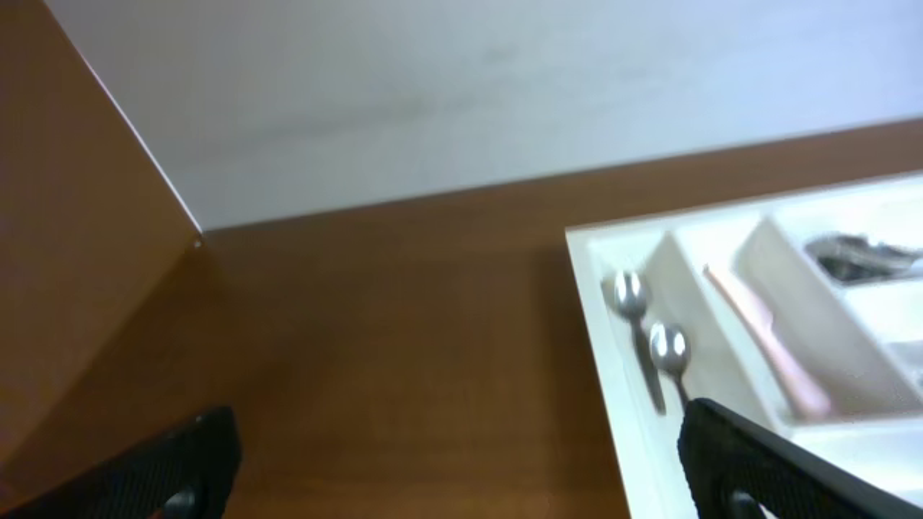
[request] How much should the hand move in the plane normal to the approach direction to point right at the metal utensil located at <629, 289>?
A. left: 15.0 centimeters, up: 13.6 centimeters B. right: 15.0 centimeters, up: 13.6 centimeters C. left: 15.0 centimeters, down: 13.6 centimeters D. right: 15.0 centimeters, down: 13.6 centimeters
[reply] D. right: 15.0 centimeters, down: 13.6 centimeters
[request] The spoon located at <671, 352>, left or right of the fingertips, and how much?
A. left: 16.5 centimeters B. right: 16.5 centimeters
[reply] B. right: 16.5 centimeters
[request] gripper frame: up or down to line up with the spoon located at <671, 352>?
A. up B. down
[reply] B. down
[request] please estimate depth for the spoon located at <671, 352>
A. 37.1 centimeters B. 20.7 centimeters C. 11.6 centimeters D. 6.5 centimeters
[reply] A. 37.1 centimeters
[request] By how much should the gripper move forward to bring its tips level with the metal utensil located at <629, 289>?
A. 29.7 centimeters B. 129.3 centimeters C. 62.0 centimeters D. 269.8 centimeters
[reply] A. 29.7 centimeters
